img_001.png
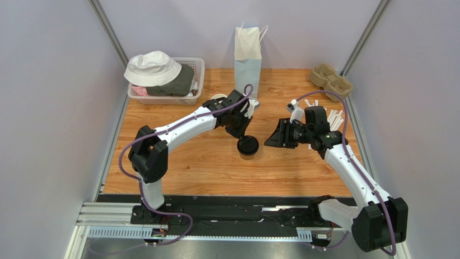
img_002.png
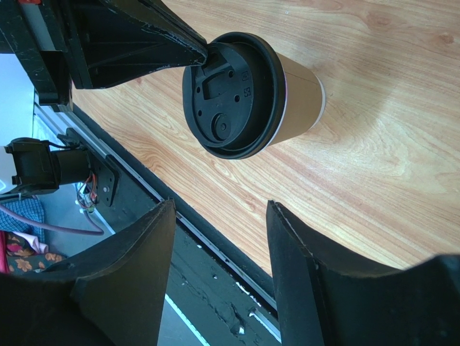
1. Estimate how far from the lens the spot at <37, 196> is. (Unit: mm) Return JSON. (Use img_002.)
{"answer_mm": 797}
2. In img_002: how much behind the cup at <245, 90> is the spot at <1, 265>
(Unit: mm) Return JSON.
{"answer_mm": 615}
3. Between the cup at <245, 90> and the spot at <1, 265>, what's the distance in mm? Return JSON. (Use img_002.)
{"answer_mm": 933}
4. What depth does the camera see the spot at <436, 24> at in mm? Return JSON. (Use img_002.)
{"answer_mm": 217}
